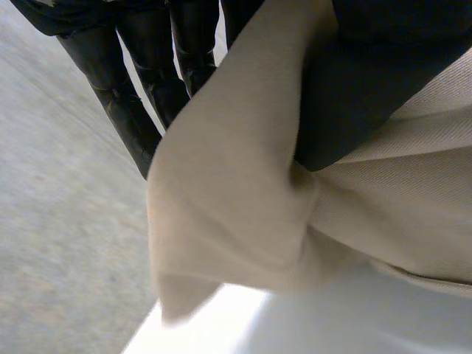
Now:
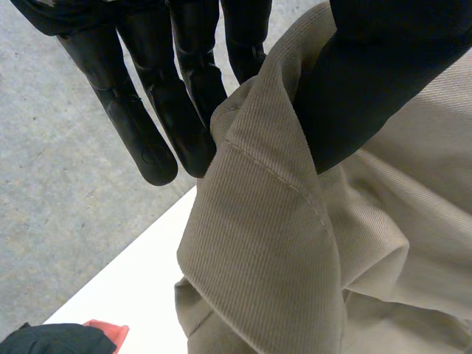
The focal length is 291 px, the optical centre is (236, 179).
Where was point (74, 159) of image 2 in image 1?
[89, 211]
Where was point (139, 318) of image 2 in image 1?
out of view
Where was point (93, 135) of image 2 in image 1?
[102, 181]
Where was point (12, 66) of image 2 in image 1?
[6, 130]
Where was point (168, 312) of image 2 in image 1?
out of view
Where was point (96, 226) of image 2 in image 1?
[127, 277]
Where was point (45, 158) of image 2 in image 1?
[58, 217]
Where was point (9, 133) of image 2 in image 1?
[17, 200]
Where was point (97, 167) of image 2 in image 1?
[114, 213]
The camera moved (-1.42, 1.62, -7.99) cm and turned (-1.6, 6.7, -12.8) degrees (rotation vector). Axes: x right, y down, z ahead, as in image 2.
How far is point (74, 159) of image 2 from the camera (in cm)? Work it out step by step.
Same point in image 1: (89, 211)
Lens distortion: small
Without the rotation = (89, 211) rotated by (1.6, -6.7, 12.8) degrees = (41, 165)
Disparity in x = 41 - 74 = -33 px
Pixels from centre = 41 - 236 = -195 px
Depth = (focal length * move right - pixels from centre * move ahead) / disparity = (291 * (-1.42) - (-195) * (-7.99)) / (-33) = (-413.22 - 1558.05) / (-33) = -1971.27 / (-33) = 59.7 cm
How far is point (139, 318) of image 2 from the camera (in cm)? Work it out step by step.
Same point in image 1: out of view, so can't triangulate
Depth ~ 39.8 cm
